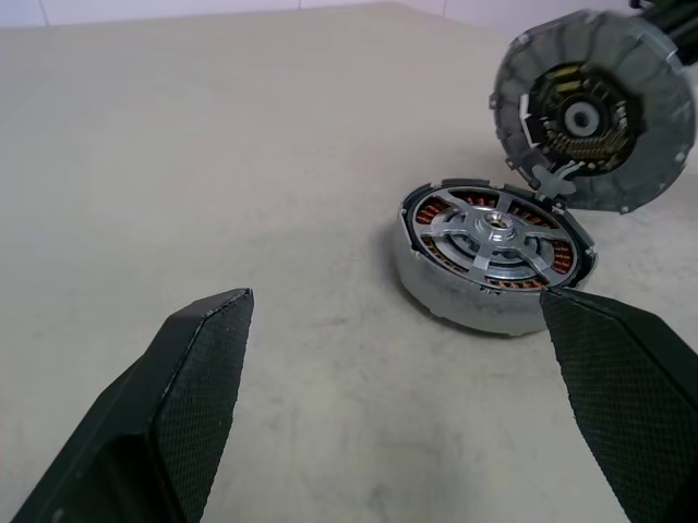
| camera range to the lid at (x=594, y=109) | 19 cm. |
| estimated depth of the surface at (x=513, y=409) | 17 cm. |
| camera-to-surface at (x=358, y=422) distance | 16 cm. |
